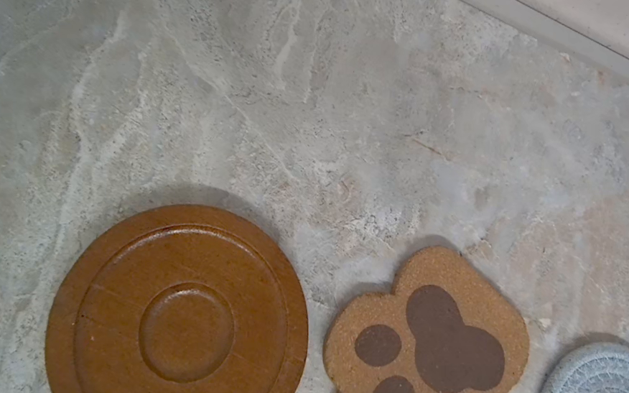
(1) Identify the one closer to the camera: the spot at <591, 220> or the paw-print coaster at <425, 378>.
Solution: It looks like the paw-print coaster at <425, 378> is nearer.
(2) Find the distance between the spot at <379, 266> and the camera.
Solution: 25.8cm from the camera.
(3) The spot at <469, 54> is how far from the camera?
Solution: Maybe 29.4cm.
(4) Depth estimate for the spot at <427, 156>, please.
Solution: 27.6cm from the camera.
